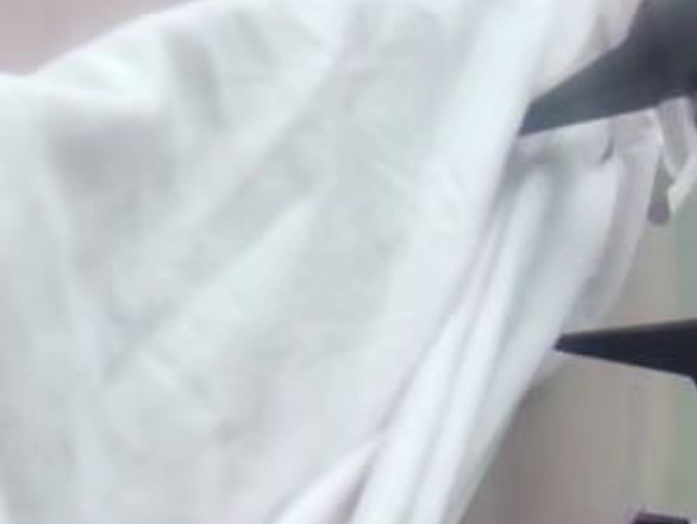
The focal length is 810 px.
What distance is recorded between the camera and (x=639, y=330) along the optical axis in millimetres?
289

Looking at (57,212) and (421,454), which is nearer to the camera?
(57,212)

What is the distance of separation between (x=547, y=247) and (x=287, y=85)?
154mm

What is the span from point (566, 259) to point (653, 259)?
0.458 m

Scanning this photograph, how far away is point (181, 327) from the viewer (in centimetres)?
13.9

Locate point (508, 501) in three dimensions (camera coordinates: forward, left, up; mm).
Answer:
(343, -74, -102)

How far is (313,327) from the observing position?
0.171m

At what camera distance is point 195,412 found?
13.9 cm

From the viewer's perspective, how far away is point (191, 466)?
138 millimetres

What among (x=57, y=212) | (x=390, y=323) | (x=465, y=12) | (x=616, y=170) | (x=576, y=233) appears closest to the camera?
(x=57, y=212)

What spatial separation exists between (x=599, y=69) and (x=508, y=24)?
4.0 centimetres

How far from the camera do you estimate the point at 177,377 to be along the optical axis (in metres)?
0.136

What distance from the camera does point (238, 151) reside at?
15.5 centimetres

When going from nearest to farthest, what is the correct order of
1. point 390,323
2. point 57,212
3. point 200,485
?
point 57,212 < point 200,485 < point 390,323

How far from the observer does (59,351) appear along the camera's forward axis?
0.106 m

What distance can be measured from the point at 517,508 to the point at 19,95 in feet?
1.031

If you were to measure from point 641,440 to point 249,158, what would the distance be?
633 mm

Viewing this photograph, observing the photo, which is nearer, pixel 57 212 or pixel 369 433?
pixel 57 212

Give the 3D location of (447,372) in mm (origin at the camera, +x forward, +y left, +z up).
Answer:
(204, -26, -27)

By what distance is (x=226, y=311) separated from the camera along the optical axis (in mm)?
147

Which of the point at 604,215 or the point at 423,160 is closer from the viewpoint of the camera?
the point at 423,160

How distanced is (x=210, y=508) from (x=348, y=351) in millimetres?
53

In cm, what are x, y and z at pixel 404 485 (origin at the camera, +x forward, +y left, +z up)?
(16.7, -1.3, -4.6)
